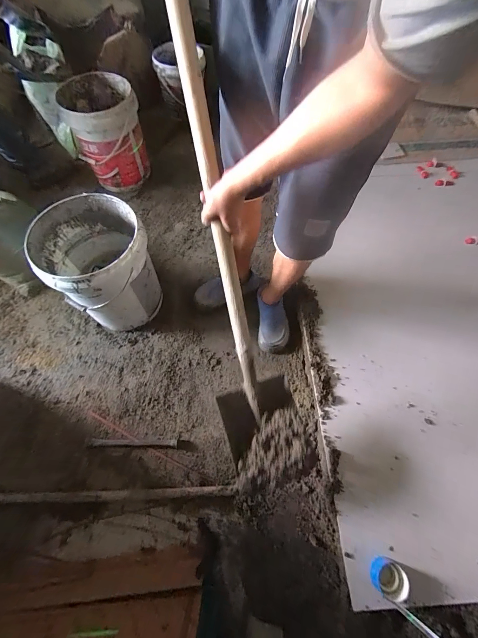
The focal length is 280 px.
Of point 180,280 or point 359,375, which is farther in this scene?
point 180,280

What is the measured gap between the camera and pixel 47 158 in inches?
56.53

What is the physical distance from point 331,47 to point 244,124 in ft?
0.620

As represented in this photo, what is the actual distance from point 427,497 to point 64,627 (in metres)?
0.910

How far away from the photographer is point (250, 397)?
717 millimetres

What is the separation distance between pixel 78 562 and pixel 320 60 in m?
1.203

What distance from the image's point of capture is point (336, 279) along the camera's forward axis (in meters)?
1.368

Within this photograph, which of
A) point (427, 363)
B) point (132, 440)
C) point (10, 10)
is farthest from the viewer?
point (10, 10)

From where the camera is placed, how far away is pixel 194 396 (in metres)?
0.930

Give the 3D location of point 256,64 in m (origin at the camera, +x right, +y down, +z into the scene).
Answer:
(0.027, -0.403, 0.453)

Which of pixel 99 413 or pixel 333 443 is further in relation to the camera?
pixel 99 413

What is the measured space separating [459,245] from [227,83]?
3.934 ft

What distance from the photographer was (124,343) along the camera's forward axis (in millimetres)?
1006

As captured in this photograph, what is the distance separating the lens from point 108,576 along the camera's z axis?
2.335ft

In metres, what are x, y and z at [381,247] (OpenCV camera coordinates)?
(0.667, -0.333, 1.330)

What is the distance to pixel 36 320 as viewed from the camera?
1.045 m

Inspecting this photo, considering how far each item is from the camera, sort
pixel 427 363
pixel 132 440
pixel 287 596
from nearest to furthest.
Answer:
pixel 287 596 < pixel 132 440 < pixel 427 363

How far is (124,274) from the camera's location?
759 mm

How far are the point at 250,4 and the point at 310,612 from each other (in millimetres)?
1215

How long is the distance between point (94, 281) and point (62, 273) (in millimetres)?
278

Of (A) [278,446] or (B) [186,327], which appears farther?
(B) [186,327]

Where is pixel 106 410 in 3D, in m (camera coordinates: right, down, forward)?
(-0.429, 0.298, 0.900)

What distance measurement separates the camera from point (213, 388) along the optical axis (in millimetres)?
936
